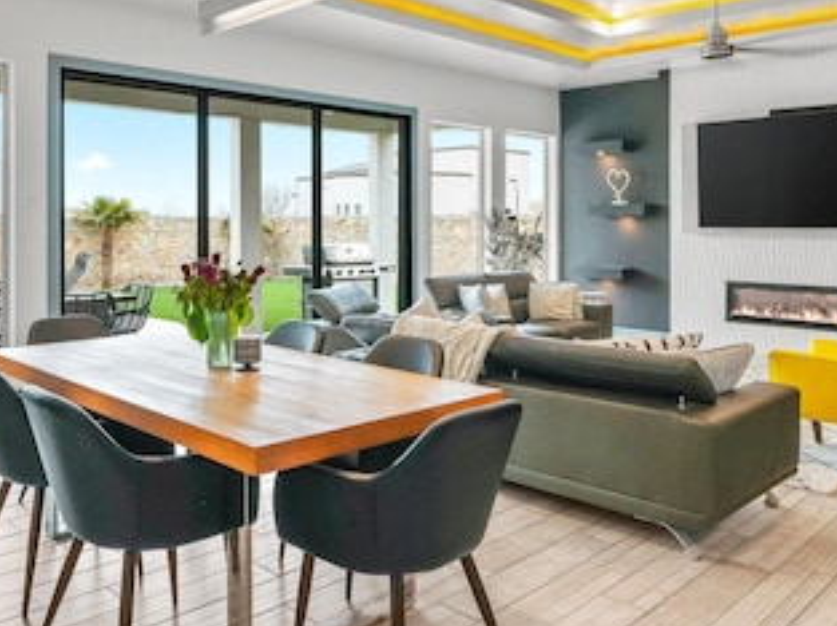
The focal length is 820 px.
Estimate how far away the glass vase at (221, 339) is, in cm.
300.8
